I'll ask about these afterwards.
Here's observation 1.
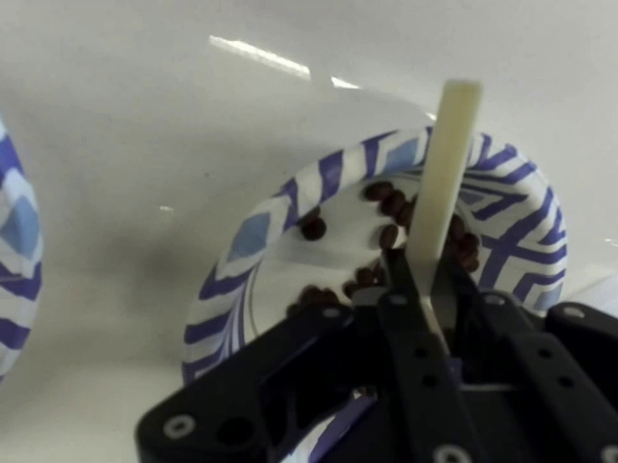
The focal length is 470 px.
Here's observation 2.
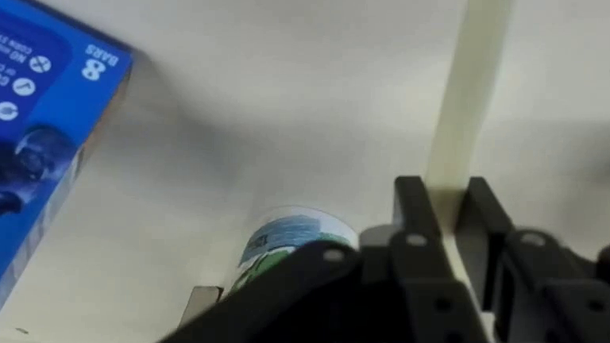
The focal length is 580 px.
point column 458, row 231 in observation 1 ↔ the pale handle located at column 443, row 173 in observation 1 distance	6.3 cm.
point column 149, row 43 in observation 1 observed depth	13.6 cm.
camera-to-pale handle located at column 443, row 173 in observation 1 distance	13.7 cm.
